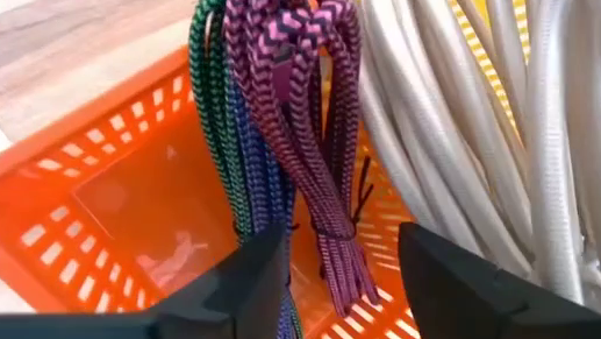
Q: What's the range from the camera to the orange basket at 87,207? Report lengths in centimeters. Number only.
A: 13.8
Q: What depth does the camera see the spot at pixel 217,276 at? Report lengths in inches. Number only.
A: 2.8
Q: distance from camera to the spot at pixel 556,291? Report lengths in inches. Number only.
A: 2.6
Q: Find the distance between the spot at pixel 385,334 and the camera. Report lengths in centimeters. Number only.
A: 16.4
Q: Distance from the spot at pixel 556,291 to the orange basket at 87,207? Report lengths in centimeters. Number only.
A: 14.3
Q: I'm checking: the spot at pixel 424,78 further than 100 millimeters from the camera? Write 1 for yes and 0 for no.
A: 0
